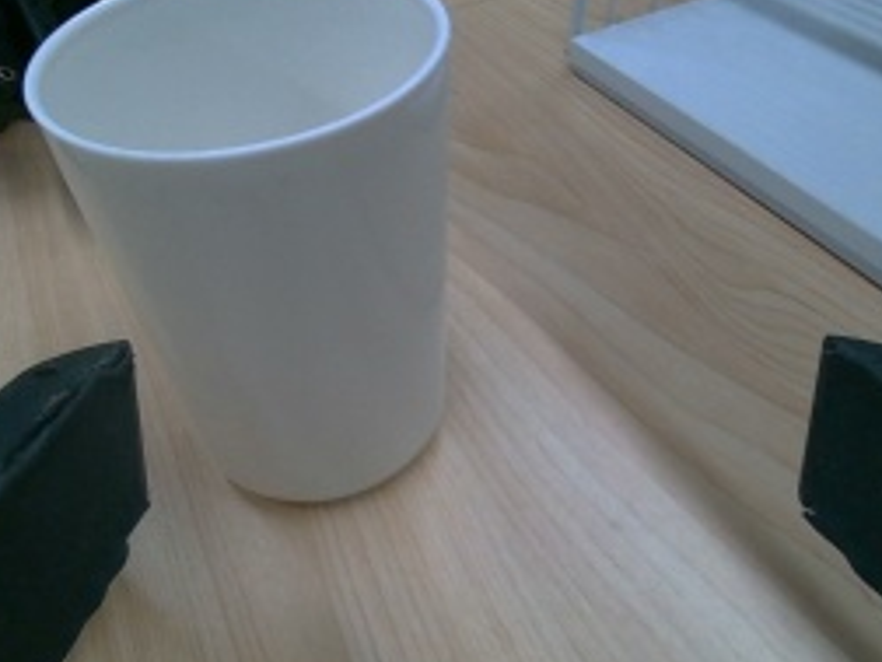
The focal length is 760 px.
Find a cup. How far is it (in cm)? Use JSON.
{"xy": [264, 229], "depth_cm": 12.3}
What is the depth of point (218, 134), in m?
0.175
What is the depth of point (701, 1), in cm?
32.4
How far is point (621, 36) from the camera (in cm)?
30.7
